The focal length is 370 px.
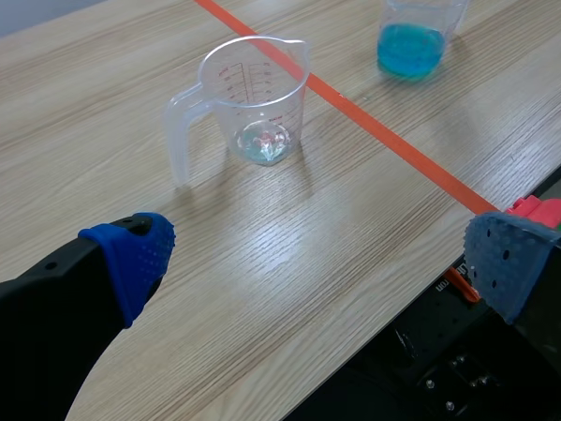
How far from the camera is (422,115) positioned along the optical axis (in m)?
0.393

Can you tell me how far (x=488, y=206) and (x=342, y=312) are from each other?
168mm

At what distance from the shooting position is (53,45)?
498 mm

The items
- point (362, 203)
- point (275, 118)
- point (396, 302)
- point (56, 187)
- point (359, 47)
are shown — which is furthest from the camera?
point (359, 47)

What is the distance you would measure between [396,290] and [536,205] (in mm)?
131

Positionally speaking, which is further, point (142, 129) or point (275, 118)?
point (142, 129)

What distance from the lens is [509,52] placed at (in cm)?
45.0

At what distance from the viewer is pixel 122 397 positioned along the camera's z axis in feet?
0.834

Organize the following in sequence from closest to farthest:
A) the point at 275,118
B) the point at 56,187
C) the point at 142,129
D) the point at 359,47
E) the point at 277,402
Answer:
the point at 277,402
the point at 275,118
the point at 56,187
the point at 142,129
the point at 359,47

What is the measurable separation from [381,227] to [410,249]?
3.1cm

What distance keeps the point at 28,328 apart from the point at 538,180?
15.75 inches

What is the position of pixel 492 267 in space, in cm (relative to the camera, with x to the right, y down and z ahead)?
(5.6, 1.5, 9.4)

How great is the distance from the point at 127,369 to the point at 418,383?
1.095 ft

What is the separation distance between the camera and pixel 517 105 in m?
0.396

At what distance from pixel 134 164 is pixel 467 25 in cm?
46.2

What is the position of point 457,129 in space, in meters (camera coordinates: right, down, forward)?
(0.185, -0.084, 0.379)

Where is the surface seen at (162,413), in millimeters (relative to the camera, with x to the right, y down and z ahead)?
(-79, 137, 247)

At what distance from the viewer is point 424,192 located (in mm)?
336

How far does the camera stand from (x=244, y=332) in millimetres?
275

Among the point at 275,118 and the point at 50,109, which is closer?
the point at 275,118

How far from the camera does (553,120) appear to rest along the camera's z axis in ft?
1.249

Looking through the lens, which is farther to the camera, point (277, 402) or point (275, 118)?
point (275, 118)

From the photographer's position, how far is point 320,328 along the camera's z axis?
0.273 metres
